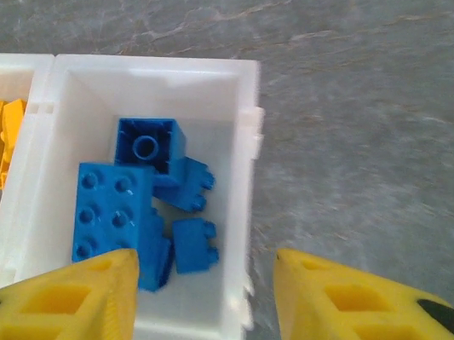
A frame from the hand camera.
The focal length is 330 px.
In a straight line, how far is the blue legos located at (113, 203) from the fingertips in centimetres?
7.5 cm.
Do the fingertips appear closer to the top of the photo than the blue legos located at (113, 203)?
No.
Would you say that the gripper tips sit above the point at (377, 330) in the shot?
Yes.
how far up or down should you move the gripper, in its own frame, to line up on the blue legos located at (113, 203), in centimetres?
2.2 cm down.
